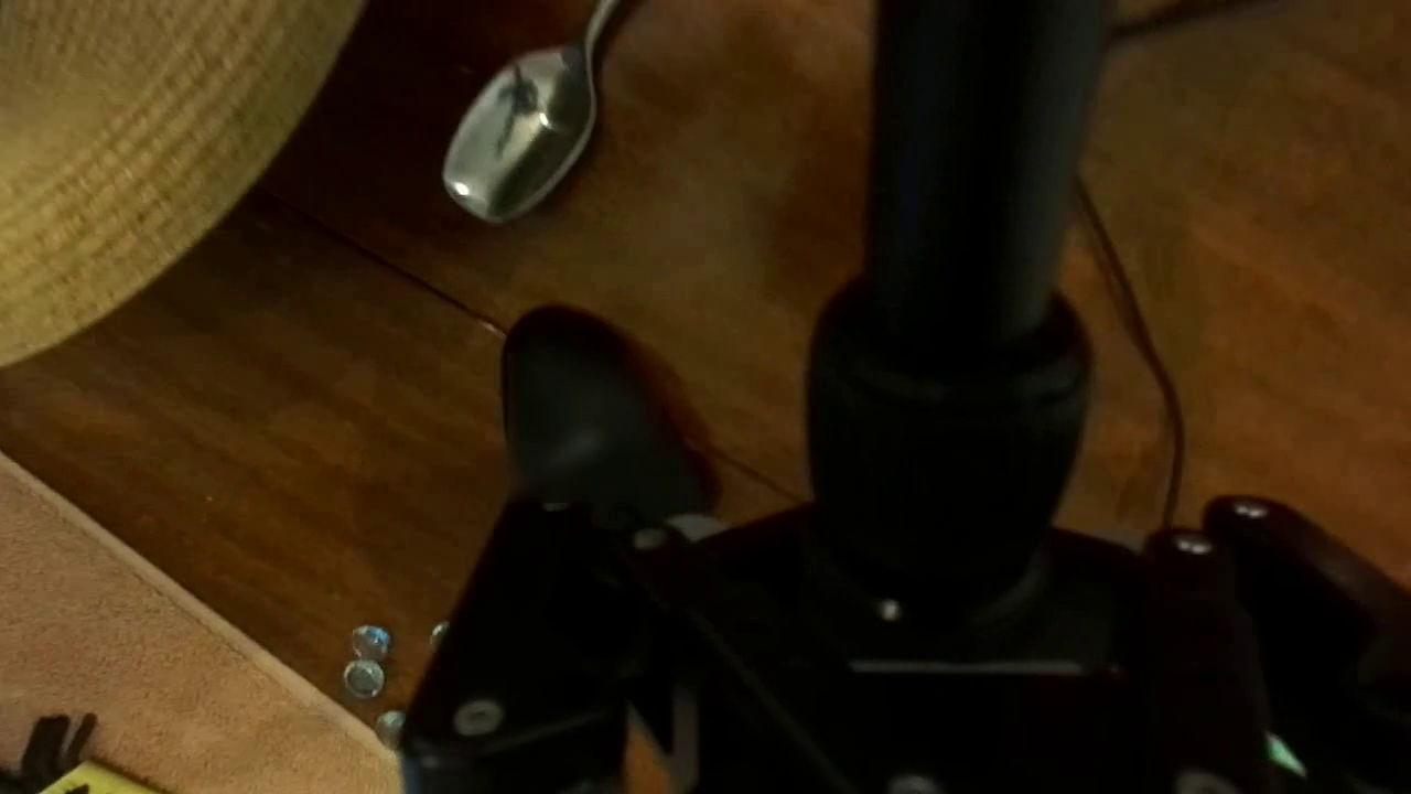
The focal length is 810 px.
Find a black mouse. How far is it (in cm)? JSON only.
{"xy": [590, 409], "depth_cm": 28.1}
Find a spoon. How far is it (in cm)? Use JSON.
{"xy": [519, 131], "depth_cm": 27.1}
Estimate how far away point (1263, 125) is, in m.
0.25
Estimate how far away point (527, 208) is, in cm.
27.9
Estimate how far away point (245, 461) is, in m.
0.35
